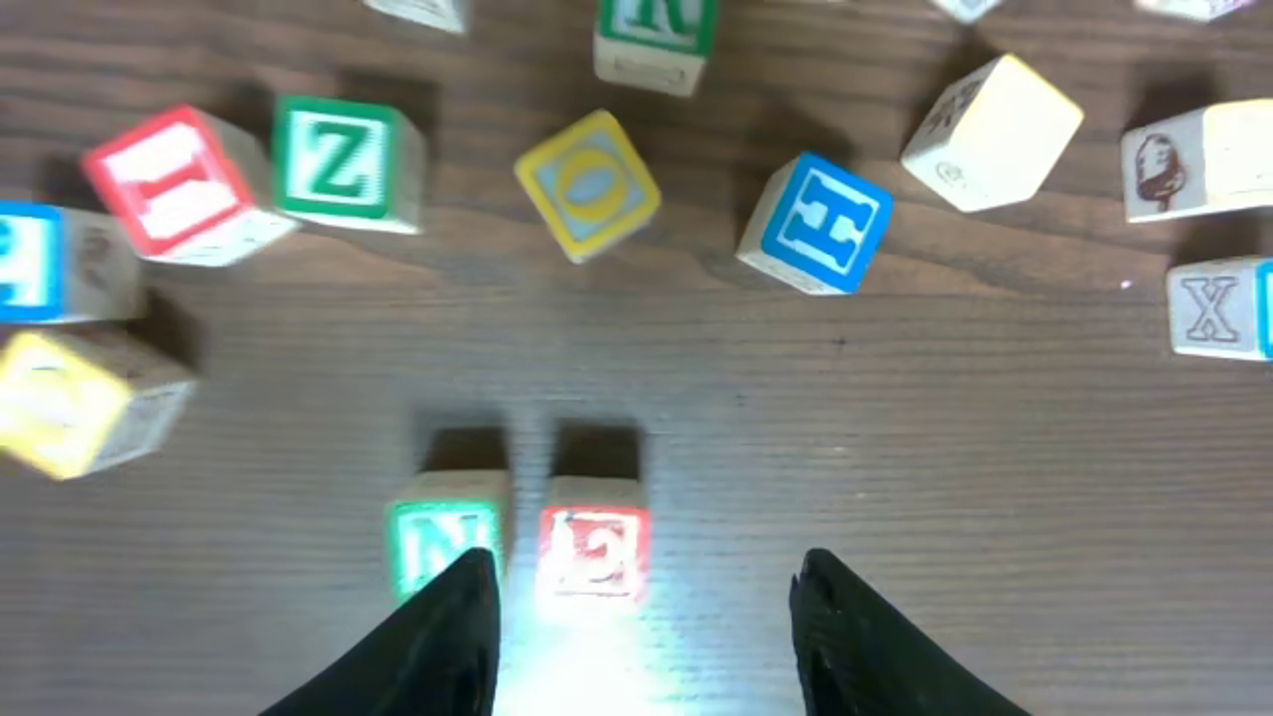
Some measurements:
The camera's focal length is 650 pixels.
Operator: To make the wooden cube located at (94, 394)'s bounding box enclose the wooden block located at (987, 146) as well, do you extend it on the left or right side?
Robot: Right.
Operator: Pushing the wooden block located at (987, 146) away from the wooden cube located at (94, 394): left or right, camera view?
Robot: Right.
